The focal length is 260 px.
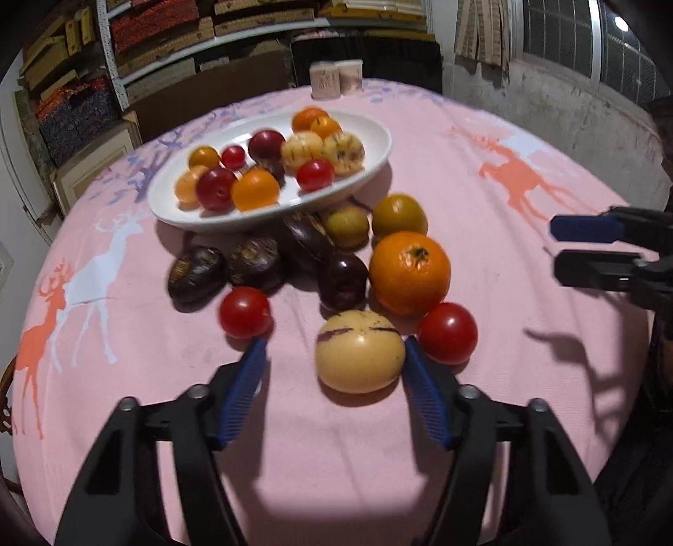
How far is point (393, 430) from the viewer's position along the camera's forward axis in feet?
0.331

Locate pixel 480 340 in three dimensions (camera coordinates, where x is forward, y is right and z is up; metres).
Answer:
(0.123, 0.082, -0.035)

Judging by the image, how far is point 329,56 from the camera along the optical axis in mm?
1257

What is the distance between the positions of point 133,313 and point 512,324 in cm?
26.0

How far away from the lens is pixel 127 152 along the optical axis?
90.0 centimetres

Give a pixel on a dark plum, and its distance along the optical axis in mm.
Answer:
[343,282], 129 mm

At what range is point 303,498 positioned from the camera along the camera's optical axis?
0.082 m

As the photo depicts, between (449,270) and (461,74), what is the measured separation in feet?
6.185

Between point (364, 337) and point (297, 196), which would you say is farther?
point (297, 196)

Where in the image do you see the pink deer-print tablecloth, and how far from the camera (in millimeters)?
[483,168], 222 millimeters

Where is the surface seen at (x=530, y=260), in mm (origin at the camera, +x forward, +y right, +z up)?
(149, 145, 12)

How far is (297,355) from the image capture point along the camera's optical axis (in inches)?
5.15

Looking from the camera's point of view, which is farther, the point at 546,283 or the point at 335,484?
the point at 546,283

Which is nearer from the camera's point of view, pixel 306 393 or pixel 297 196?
pixel 306 393

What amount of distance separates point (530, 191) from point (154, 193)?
1.314ft

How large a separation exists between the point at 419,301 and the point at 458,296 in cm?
4.3

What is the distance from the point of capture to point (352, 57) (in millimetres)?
1137

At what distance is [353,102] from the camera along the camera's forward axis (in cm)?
44.9

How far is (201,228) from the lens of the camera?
0.551 ft

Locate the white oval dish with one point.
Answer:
(380, 145)
